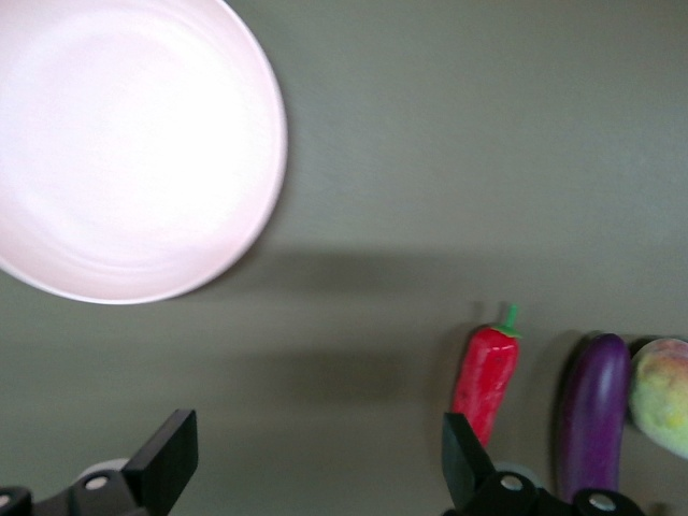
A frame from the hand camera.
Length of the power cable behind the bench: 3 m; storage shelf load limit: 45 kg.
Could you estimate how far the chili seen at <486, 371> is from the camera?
0.274 m
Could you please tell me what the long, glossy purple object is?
An eggplant
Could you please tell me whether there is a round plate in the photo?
Yes, there is a round plate in the photo.
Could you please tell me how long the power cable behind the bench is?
3 m
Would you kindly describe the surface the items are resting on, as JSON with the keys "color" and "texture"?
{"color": "grey", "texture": "smooth"}
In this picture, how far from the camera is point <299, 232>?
0.278 m
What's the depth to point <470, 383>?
0.281 m
